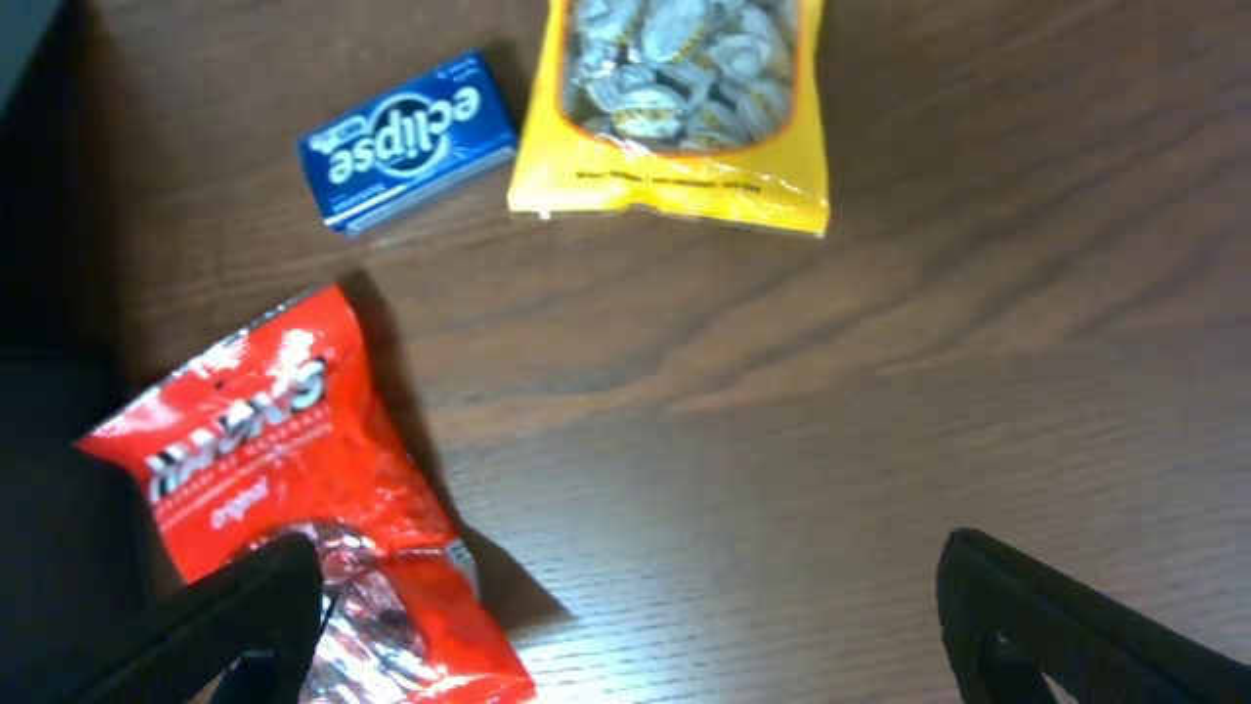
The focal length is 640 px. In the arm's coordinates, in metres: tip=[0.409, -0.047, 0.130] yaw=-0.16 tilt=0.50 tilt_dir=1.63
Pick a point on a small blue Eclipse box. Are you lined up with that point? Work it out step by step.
Small blue Eclipse box: pixel (407, 137)
Where the gripper would land: (667, 467)
Gap right in the image: about -0.091 m
Gap up in the image: about 0.118 m
Image right, in the arm's axes = (cos(yaw), sin(yaw)) = (cos(-0.16), sin(-0.16)) = (0.987, -0.159)
Image up, in the arm's axes = (-sin(yaw), cos(yaw)) = (0.159, 0.987)
Move = gap right * image right + gap up * image up = -0.091 * (0.987, -0.159) + 0.118 * (0.159, 0.987) = (-0.071, 0.131) m
Goal = tip + move = (0.409, -0.047) + (-0.071, 0.131) = (0.338, 0.084) m
Distance to move = sqrt((-0.071)^2 + 0.131^2) = 0.149 m
Lined up (within 0.02 m)? 0.149 >= 0.02, so no
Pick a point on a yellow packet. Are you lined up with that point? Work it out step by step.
Yellow packet: pixel (675, 98)
Where the gripper would land: (667, 467)
Gap right in the image: about 0.004 m
Gap up in the image: about 0.126 m
Image right, in the arm's axes = (cos(yaw), sin(yaw)) = (cos(-0.16), sin(-0.16)) = (0.987, -0.159)
Image up, in the arm's axes = (-sin(yaw), cos(yaw)) = (0.159, 0.987)
Move = gap right * image right + gap up * image up = 0.004 * (0.987, -0.159) + 0.126 * (0.159, 0.987) = (0.024, 0.124) m
Goal = tip + move = (0.409, -0.047) + (0.024, 0.124) = (0.433, 0.077) m
Distance to move = sqrt(0.024^2 + 0.124^2) = 0.126 m
Lined up (within 0.02 m)? 0.126 >= 0.02, so no
